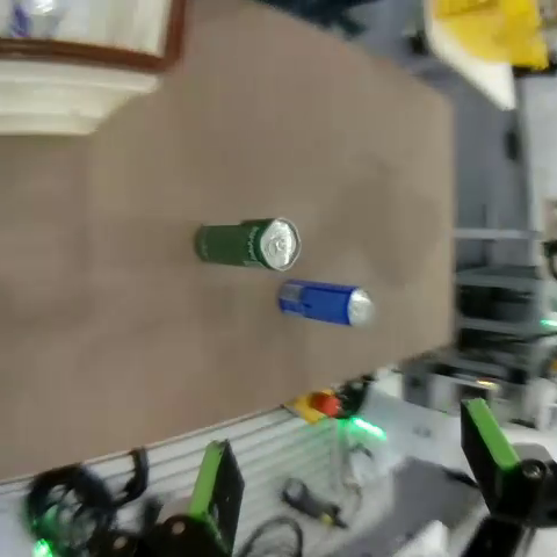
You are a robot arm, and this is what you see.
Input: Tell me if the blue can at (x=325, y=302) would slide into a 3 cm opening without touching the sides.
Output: No.
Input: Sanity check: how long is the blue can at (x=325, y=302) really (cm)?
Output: 14.2 cm.
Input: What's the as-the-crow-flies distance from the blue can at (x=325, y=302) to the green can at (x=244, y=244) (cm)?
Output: 16.5 cm.
